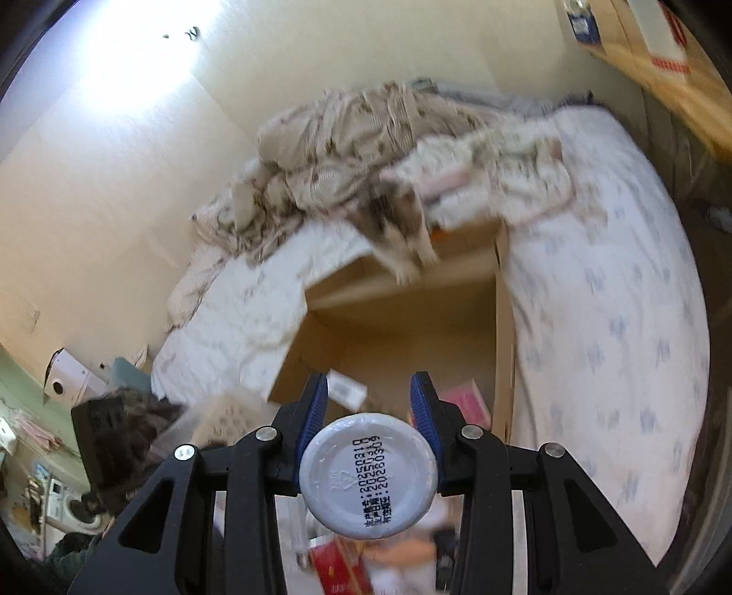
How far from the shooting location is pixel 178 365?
865mm

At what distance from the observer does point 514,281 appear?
340 mm

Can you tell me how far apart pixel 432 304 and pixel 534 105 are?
759 millimetres

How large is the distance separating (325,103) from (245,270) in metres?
0.705

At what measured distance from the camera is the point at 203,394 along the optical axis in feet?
2.065

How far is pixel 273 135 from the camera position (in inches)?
32.07

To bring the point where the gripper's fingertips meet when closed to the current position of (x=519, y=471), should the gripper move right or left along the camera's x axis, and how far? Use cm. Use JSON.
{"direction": "right", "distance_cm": 4.2}

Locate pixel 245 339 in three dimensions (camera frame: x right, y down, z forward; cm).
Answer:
(-31.4, 8.5, 67.7)

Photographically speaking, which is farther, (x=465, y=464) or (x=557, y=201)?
(x=557, y=201)

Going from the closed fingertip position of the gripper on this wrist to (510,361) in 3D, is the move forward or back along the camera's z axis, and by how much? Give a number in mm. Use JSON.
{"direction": "forward", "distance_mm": 120}

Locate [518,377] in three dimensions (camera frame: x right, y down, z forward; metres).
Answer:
(0.165, 0.078, 0.271)

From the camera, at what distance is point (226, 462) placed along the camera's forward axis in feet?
0.216

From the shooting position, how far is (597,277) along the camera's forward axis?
0.260 m

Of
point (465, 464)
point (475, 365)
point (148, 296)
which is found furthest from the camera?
point (148, 296)

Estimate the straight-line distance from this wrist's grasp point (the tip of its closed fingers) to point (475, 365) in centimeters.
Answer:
22.5

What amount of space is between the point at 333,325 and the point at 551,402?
32.2 centimetres

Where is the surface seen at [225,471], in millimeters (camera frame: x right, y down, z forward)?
(-41, 47, 63)

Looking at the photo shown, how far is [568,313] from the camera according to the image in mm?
268

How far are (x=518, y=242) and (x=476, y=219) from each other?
79 mm

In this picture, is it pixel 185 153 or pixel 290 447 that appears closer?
pixel 290 447

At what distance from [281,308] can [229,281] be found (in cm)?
58.1

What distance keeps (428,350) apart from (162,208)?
63.72 inches

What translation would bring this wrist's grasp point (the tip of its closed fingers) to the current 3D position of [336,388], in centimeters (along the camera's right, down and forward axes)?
(-3.9, 6.4, 20.3)

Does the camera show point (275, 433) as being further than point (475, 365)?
No

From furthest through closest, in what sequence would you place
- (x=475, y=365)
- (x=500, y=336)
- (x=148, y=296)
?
(x=148, y=296), (x=475, y=365), (x=500, y=336)

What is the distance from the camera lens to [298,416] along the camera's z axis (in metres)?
0.089

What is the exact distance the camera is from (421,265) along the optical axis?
13.00 inches
